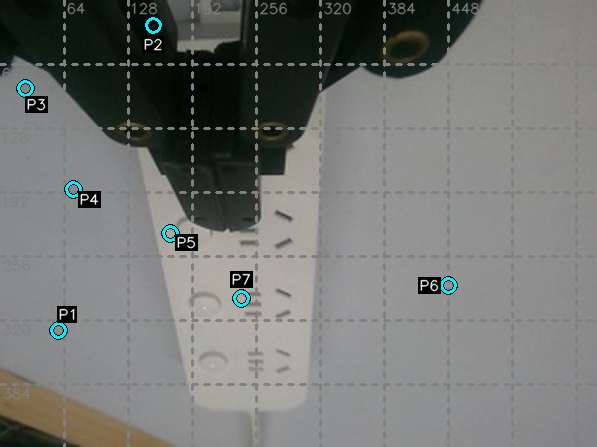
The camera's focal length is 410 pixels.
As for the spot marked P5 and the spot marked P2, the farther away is the spot marked P5.
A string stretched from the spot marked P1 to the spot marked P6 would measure 231 millimeters.
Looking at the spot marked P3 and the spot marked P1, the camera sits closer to the spot marked P3.
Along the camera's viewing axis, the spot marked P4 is 184 millimeters out.
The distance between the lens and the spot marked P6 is 227 millimeters.
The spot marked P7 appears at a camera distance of 185 millimeters.
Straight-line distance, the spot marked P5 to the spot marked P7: 46 millimeters.
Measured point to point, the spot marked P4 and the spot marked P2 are 144 millimeters apart.
